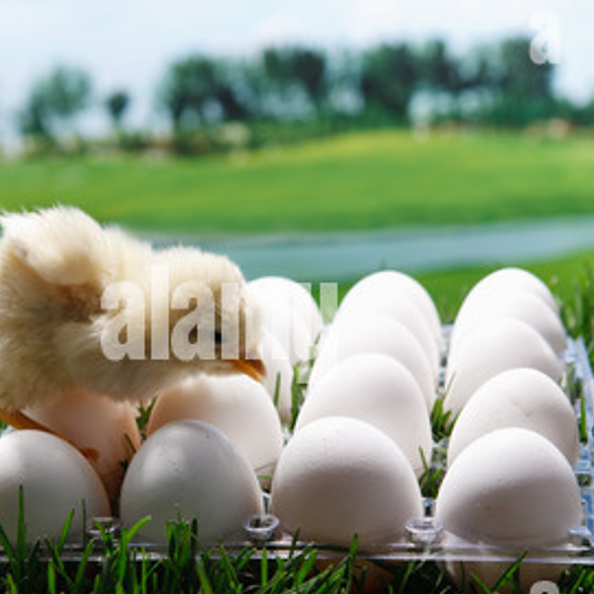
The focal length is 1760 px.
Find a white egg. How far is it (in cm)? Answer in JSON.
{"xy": [509, 503], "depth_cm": 53.6}
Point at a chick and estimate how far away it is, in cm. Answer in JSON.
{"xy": [95, 314], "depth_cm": 57.2}
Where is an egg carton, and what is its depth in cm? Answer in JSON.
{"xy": [413, 538], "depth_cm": 54.0}
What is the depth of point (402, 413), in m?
0.593
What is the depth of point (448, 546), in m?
0.539
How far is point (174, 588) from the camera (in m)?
0.533
